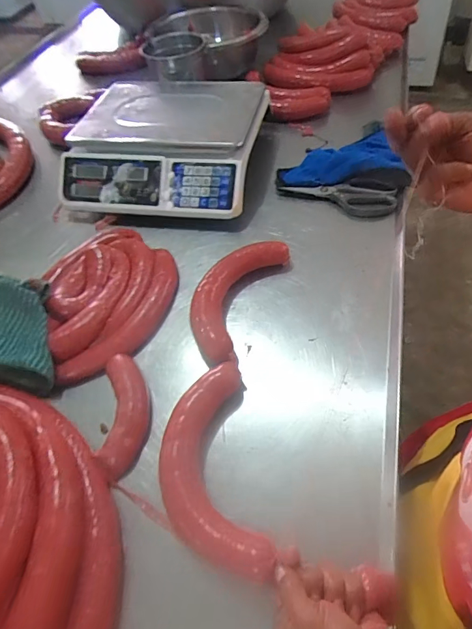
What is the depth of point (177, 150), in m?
0.698
